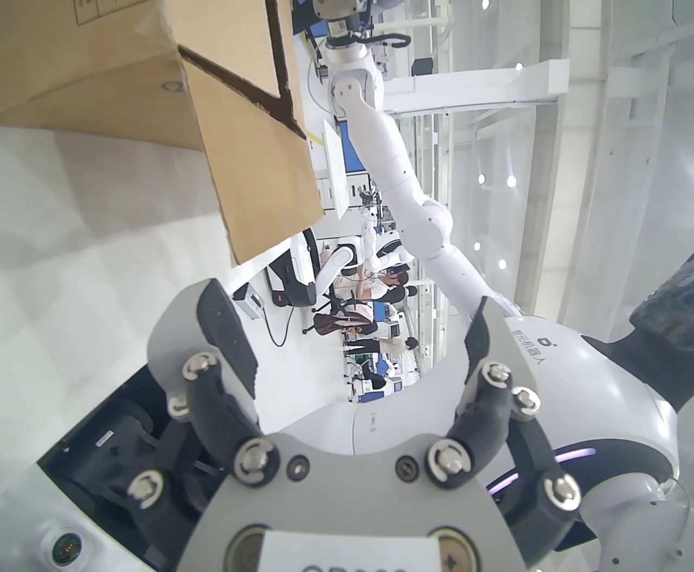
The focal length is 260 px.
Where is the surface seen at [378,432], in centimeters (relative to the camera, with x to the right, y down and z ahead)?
(4.1, 24.7, 43.1)

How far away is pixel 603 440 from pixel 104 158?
602 millimetres

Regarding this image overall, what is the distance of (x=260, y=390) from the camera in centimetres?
198.2

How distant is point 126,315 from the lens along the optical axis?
25.6 centimetres

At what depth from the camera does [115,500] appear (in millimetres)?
513

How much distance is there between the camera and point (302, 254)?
2015mm

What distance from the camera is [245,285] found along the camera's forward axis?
1656 mm

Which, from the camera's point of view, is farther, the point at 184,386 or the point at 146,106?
the point at 146,106

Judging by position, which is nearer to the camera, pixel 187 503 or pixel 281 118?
pixel 187 503

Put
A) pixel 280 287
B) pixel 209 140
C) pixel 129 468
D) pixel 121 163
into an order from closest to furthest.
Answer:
pixel 209 140, pixel 121 163, pixel 129 468, pixel 280 287

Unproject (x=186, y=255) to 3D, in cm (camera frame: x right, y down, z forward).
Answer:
(-22.9, -4.2, 34.7)

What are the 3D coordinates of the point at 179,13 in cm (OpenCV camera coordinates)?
(-9.2, -14.3, 12.1)

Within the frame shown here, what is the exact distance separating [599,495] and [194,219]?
607mm

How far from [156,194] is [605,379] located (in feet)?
2.012

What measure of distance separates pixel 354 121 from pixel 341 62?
9.2 cm

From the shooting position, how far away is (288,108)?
29.0cm

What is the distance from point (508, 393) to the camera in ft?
0.252

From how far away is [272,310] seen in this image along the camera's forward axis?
2.194 meters

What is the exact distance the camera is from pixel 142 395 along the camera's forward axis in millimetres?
679

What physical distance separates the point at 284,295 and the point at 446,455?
7.001ft

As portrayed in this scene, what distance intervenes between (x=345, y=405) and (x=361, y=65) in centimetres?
63.5

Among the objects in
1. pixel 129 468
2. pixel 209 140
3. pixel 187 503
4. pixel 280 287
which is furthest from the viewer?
pixel 280 287

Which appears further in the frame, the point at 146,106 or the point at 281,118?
the point at 281,118
